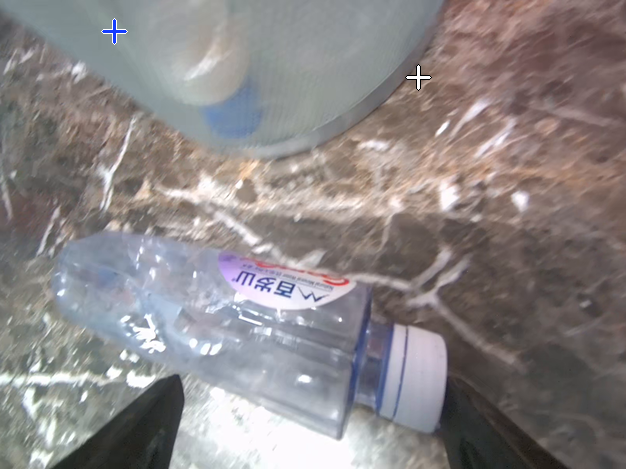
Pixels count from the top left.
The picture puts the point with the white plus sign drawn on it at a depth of 15 centimeters.
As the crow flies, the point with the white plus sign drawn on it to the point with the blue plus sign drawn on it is 14 centimeters.
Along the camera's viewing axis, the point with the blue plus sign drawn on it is 8 centimeters out.
